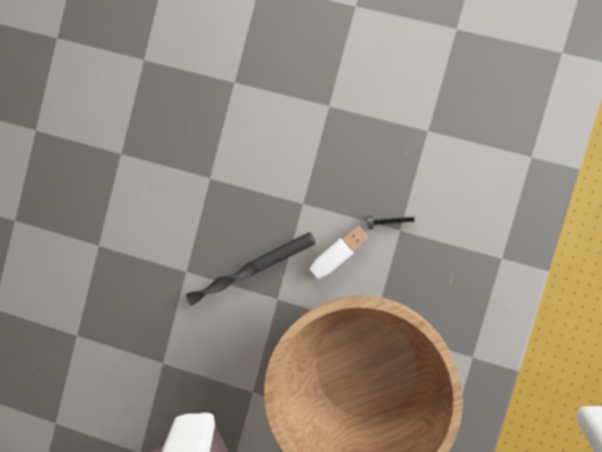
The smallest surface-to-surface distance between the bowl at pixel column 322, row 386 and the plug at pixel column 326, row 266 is 2 centimetres.
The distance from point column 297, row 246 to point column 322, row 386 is 8 centimetres.
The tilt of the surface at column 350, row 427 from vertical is 33 deg.
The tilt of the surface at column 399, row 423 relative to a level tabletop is 58 deg.
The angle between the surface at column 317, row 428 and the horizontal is 68 deg.
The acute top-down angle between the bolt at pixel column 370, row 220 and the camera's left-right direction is 5 deg.
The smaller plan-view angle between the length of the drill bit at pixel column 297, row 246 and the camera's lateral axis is 27 deg.
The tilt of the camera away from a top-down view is 10 deg.
